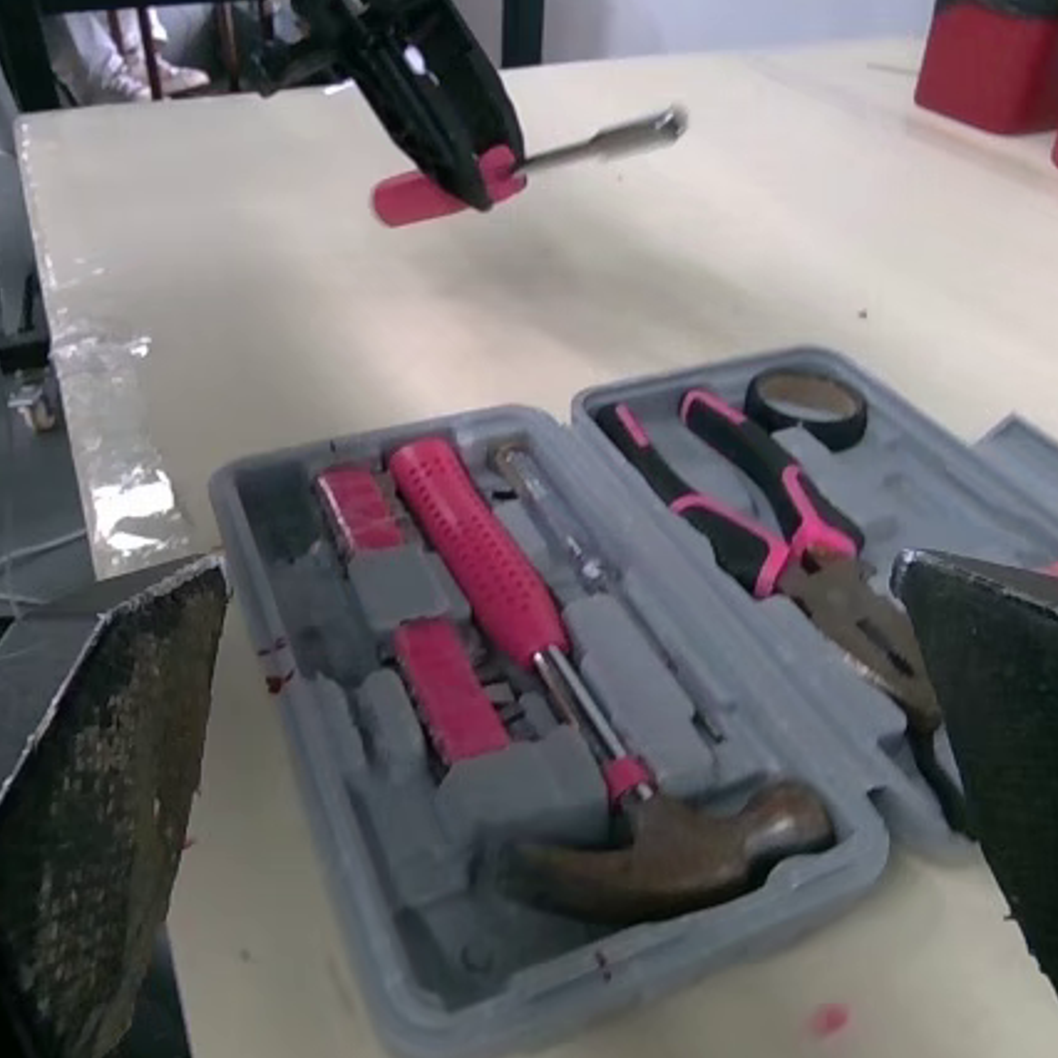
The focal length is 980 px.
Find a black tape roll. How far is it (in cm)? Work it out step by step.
Position in the image: (808, 401)
Opposite edges: (748, 387), (864, 422)
Size in pixels = sqrt((864 - 748)**2 + (422 - 387)**2) = 121 px
Physical size ~ 4.3 cm
Distance from the camera = focal length * physical size / size in pixels = 980 * 4.3 / 121 = 34.8 cm
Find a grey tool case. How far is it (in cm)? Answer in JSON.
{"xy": [726, 689], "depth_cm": 24.8}
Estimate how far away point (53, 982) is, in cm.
6.1
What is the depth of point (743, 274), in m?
0.48
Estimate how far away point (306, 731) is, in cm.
23.1
